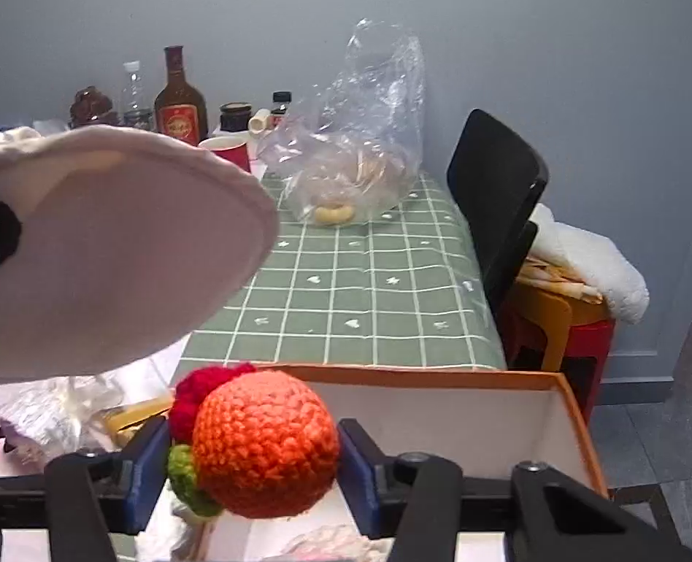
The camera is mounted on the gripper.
[request] Which of the two, the surface at column 690, row 422 or the green checked table at pixel column 358, row 285, is further from the camera?
[reply] the surface at column 690, row 422
[request] Is the orange crocheted ball at pixel column 263, row 445 at less than 200 millimetres from the camera? Reply YES or NO.
[reply] YES
[request] Need to know the nearer one: the pouch at pixel column 88, row 255 or the bottle at pixel column 181, row 106.
[reply] the pouch
[request] How far does the camera sit from the orange box at pixel column 574, row 423 in millimetres? Say it as you would aloud.
[reply] three hundred thirteen millimetres
[request] What is the depth value of the surface at column 86, row 414 in millimetres? Say it as you would aloud.
[reply] three hundred ninety-five millimetres
[request] How far apart, point to point, are the bottle at pixel column 181, row 106 and the orange box at pixel column 574, row 423 in millimetres? Say it as you would aloud.
[reply] eight hundred fifty-two millimetres
[request] Which object, the surface at column 74, row 418 or the surface at column 670, row 376, has more distance to the camera?
[reply] the surface at column 670, row 376
[request] Is the surface at column 632, row 23 nearer than 2000 millimetres to the camera or not? Reply YES or NO.
[reply] YES
